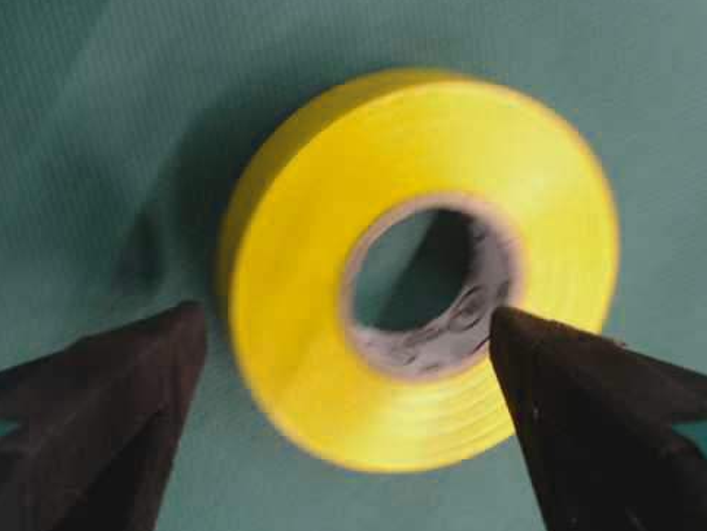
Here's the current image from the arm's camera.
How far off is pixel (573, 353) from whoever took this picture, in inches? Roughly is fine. 5 in
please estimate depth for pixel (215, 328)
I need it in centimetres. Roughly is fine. 18 cm
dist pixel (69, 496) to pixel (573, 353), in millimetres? 70 mm
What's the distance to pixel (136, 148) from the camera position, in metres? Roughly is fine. 0.16 m
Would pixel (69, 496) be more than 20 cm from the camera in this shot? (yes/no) no
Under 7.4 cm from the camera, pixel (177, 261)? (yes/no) no
